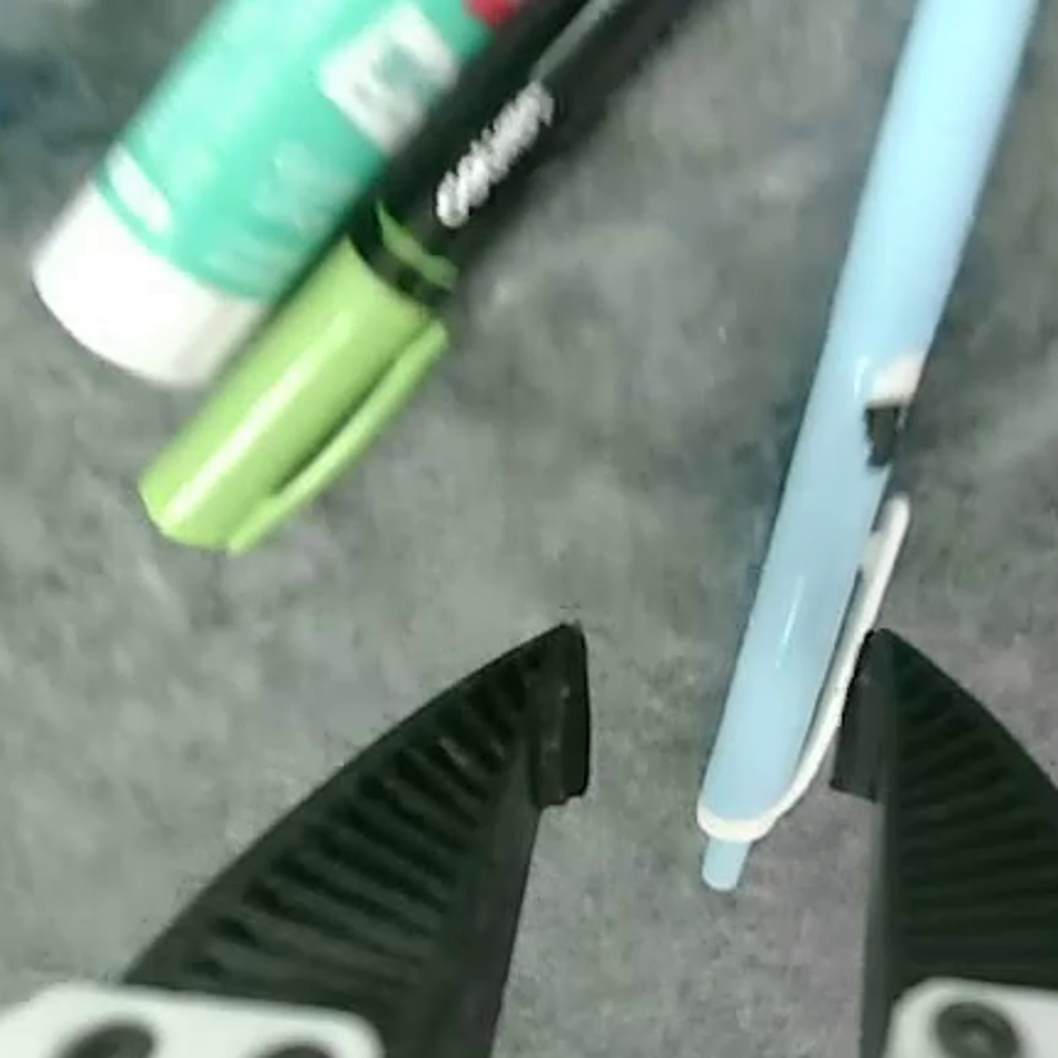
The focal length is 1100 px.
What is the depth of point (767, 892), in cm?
15.6
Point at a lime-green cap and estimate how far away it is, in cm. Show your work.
Position in the image: (344, 357)
Opposite edges: (235, 367), (349, 464)
Size in the image = sqrt((349 - 235)^2 + (464 - 367)^2) = 150 px
Actual size ≈ 1.5 cm
Depth = focal length * actual size / size in the image = 1100 * 1.5 / 150 = 11.0 cm
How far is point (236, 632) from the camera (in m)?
0.142
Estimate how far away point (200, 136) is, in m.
0.103
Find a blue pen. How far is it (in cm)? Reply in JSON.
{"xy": [840, 526], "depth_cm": 12.3}
